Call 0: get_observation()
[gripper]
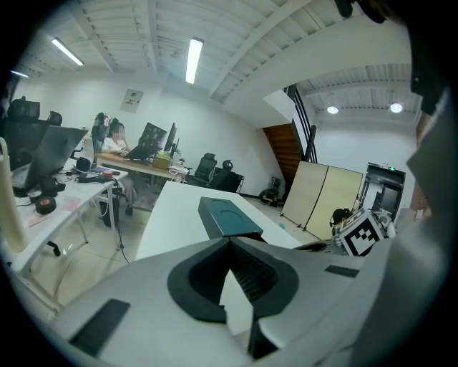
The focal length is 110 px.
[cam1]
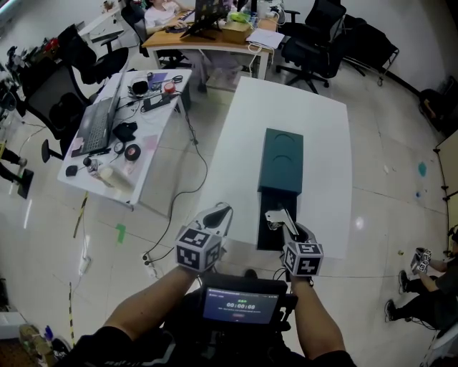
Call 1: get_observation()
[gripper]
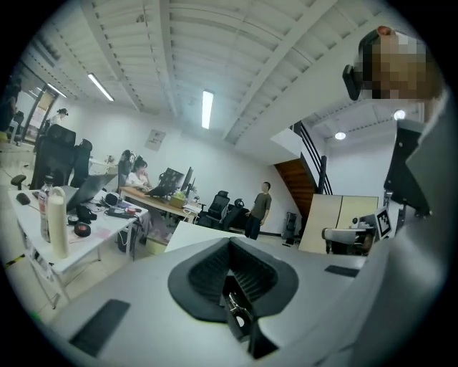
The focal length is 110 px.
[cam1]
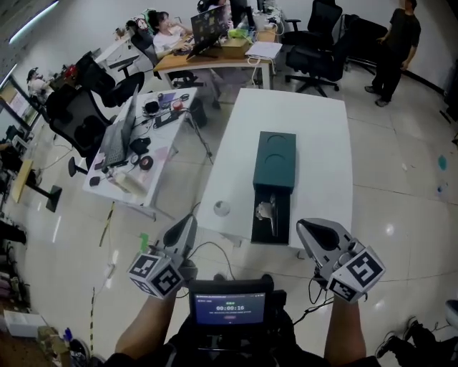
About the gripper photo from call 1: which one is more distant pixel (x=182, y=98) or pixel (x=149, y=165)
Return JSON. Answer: {"answer": "pixel (x=149, y=165)"}
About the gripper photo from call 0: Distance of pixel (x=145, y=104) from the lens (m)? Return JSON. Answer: {"answer_m": 2.19}
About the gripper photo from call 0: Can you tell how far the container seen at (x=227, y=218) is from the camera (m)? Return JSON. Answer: {"answer_m": 0.37}
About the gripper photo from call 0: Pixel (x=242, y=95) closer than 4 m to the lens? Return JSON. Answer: {"answer": true}
